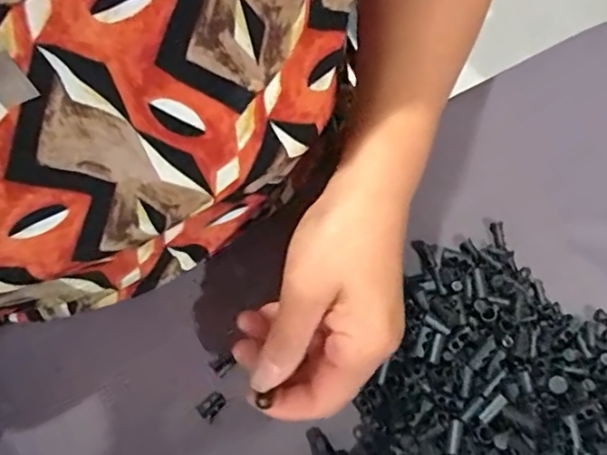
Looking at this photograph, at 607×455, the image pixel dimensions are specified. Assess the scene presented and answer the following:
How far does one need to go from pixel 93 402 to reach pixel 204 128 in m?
0.197

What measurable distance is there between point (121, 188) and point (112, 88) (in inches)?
1.88

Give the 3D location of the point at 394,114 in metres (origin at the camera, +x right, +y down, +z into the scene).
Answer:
(0.048, -0.060, 0.288)

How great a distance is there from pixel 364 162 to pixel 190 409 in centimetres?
18.4

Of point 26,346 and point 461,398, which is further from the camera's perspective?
point 26,346

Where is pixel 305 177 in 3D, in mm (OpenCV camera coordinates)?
(2, -34, 373)

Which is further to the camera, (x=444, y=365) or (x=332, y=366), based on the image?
(x=444, y=365)

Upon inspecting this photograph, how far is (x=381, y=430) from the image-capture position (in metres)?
0.317

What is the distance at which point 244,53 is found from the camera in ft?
0.761

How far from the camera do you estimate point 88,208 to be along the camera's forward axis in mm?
260

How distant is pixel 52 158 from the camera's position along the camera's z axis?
0.241m

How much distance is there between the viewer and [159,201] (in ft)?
0.876

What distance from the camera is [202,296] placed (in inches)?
13.95

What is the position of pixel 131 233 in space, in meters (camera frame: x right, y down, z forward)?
(-0.086, 0.003, 0.274)

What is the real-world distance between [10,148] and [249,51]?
0.111 m

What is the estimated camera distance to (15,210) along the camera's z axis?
0.807 feet

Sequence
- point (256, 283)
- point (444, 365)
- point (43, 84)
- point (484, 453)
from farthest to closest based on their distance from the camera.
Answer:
point (256, 283) > point (444, 365) > point (484, 453) > point (43, 84)

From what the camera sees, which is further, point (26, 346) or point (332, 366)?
point (26, 346)

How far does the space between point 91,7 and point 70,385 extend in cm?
23.4

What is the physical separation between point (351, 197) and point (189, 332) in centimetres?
14.6

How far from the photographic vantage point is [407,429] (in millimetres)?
311

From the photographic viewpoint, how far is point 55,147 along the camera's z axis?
239 mm

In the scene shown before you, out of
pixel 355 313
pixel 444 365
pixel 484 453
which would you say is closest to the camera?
pixel 355 313
